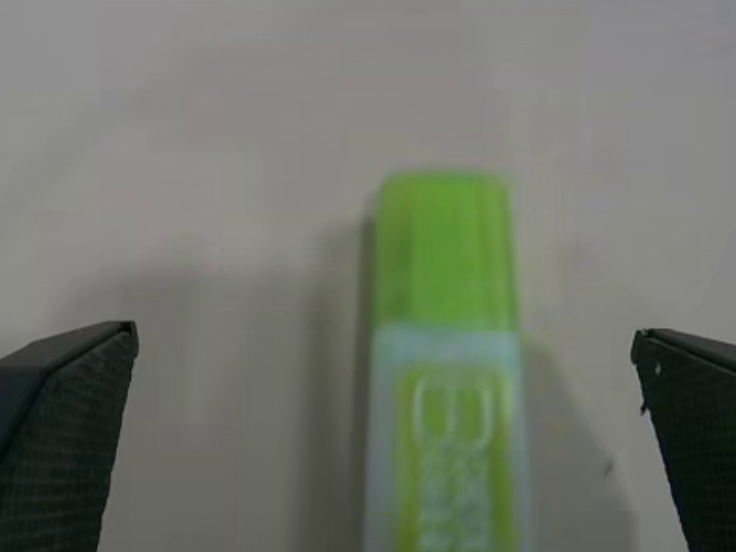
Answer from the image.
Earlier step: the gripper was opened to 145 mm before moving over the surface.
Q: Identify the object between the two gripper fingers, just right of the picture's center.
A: It is a blurry, stick-shaped object with a bright green cap and a pale body with a green label, possibly a highlighter or glue stick.
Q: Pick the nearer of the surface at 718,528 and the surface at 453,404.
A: The surface at 718,528.
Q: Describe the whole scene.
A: Two dark, ridged gripper fingers reach in from the left and right edges over a plain grayish surface. Between them lies an out-of-focus object with a green cap and a pale body bearing a green label. Soft shadows fall across the surface around it.
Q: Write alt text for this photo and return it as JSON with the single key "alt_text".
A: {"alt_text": "Blurry wrist-camera view of a green-capped stick-shaped object lying on a plain grayish surface between two dark gripper fingers."}
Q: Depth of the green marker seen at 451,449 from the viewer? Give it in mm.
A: 108 millimetres.
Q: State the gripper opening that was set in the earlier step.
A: 145 mm
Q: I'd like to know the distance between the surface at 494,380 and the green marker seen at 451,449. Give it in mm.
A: 13 millimetres.
